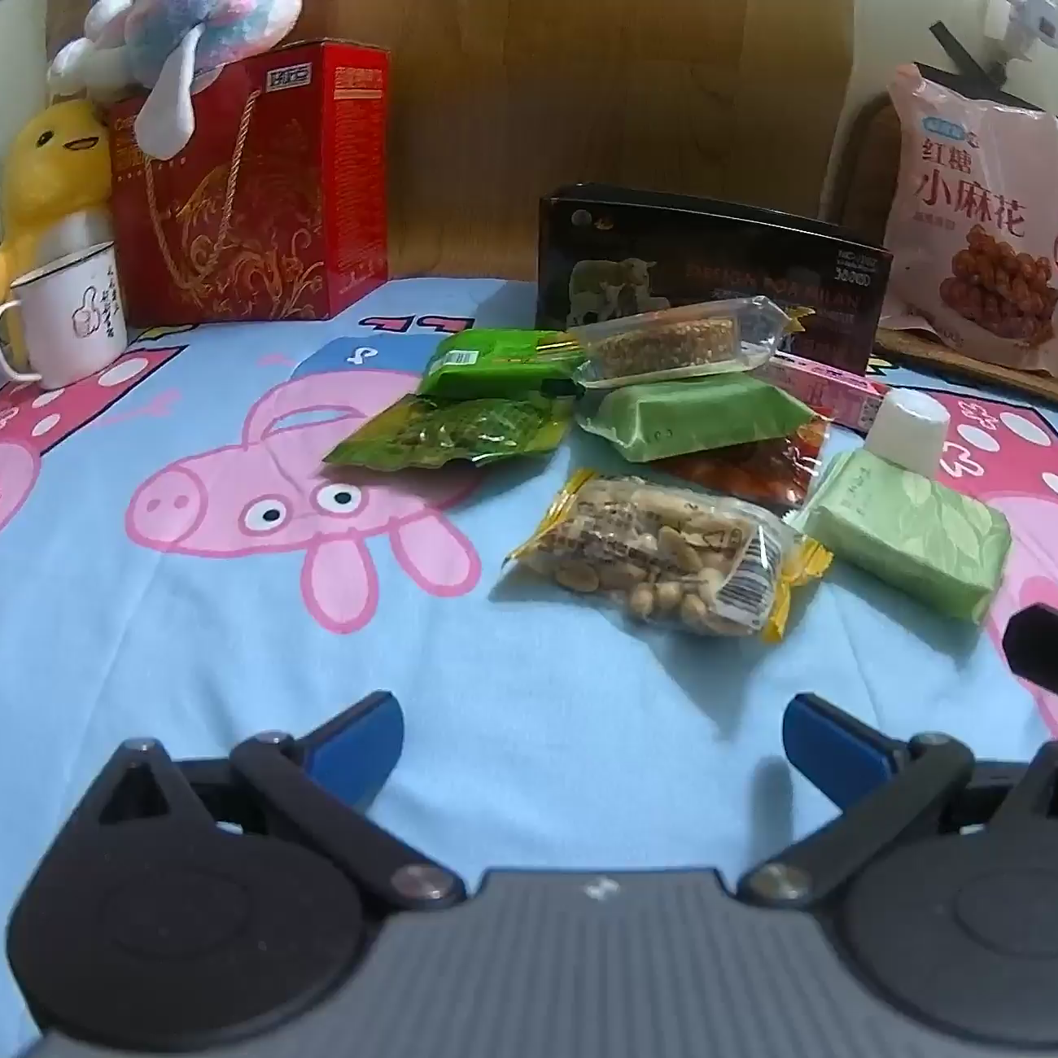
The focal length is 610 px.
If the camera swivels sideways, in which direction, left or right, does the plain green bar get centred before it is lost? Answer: Right.
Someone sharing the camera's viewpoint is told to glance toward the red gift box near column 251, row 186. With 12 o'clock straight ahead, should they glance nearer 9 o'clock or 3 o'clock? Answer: 9 o'clock.
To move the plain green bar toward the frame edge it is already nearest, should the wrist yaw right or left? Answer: Left.
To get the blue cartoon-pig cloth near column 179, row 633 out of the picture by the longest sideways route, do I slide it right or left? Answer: Right.
